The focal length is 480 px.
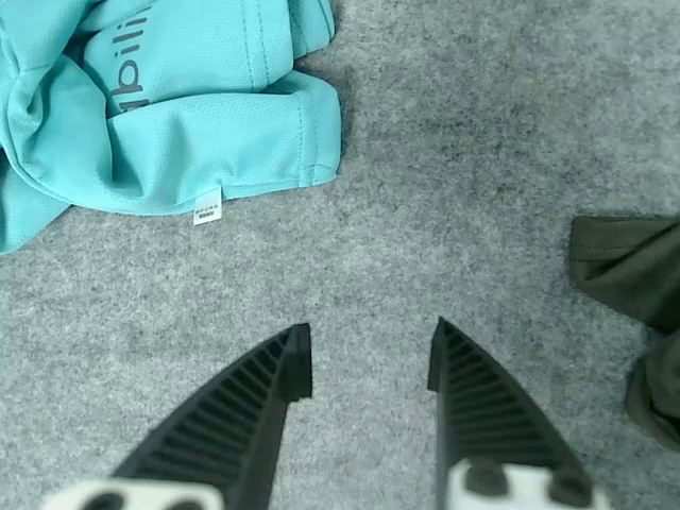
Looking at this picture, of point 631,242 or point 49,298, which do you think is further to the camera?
point 49,298

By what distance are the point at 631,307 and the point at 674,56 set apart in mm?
110

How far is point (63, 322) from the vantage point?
0.233 metres

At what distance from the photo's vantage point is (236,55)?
0.183 m

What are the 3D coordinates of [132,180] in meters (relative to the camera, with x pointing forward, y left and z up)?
(0.192, 0.082, 0.031)

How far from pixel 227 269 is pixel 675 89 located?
0.698ft

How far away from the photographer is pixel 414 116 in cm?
21.4

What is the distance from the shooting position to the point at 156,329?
229mm

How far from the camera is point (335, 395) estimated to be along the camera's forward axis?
0.744 feet

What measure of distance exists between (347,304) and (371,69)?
0.348 ft

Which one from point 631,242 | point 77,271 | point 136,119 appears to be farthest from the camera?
point 77,271

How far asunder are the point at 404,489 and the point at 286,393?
0.144 metres

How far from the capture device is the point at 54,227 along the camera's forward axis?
22.9 centimetres

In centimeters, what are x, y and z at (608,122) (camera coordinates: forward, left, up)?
(20.9, -11.7, 5.8)

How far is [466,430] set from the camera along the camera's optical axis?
89mm

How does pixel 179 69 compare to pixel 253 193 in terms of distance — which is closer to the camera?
pixel 179 69

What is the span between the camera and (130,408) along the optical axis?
9.25 inches
